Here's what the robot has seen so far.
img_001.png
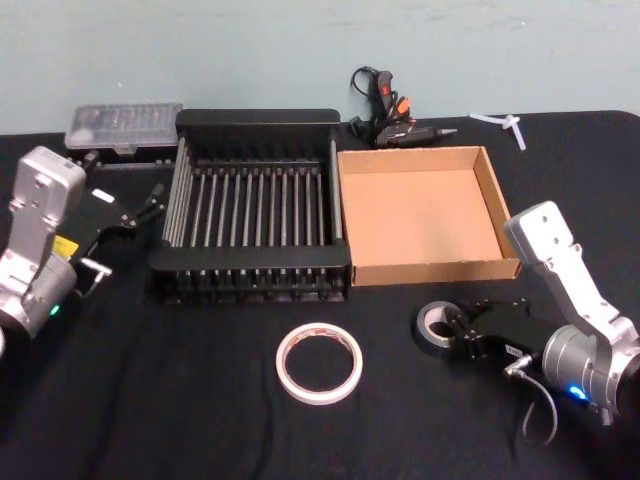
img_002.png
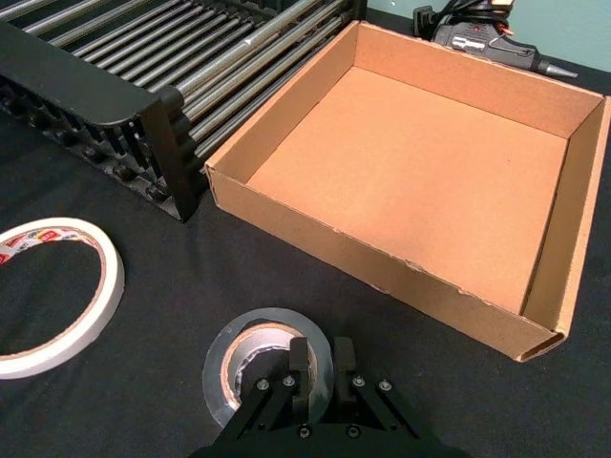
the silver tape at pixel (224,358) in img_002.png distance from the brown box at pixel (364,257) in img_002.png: 8.6 cm
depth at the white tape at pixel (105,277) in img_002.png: 20.6 cm
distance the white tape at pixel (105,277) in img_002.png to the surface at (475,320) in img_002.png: 19.7 cm
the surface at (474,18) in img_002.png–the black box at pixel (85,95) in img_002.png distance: 31.1 cm
